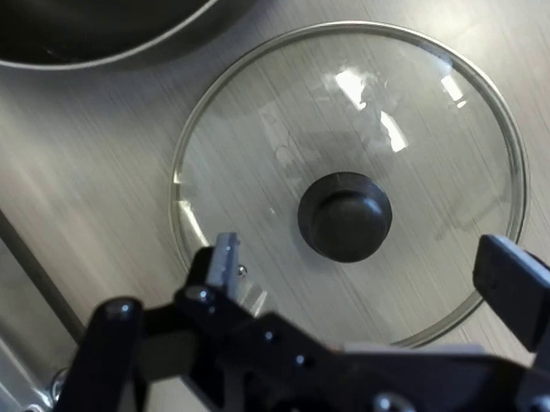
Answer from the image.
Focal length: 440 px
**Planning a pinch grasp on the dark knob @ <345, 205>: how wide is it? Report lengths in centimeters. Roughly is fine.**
~6 cm.

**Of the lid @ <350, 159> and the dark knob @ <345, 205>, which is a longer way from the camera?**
The lid.

